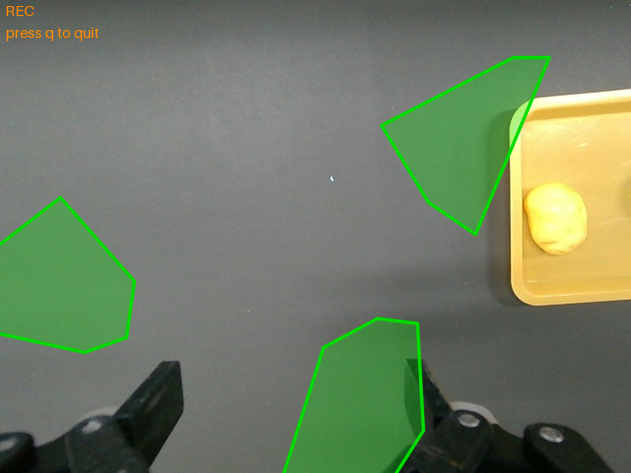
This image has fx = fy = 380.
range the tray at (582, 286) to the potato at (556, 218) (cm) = 11.3
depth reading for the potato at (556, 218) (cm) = 46.0
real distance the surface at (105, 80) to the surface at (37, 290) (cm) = 31.5
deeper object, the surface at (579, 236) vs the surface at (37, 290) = surface at (37, 290)
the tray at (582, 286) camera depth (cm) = 49.9
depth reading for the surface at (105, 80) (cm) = 50.4
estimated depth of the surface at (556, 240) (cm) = 46.6
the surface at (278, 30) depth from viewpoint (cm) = 48.7
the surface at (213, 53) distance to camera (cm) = 49.4
